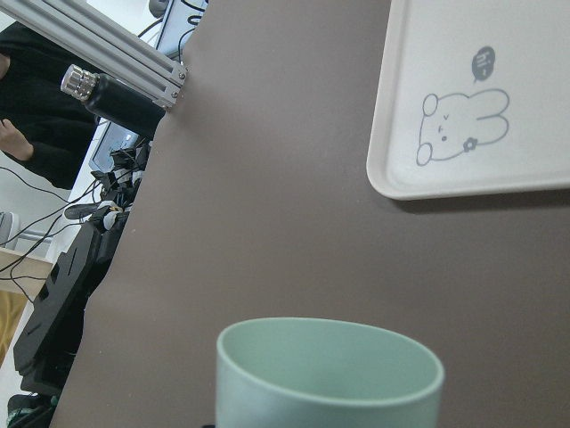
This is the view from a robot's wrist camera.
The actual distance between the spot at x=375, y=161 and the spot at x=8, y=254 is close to 106.3 cm.
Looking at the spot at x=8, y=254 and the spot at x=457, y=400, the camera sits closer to the spot at x=457, y=400.
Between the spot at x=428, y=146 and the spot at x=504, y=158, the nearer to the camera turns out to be the spot at x=504, y=158.
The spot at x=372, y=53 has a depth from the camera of 38.4 cm.
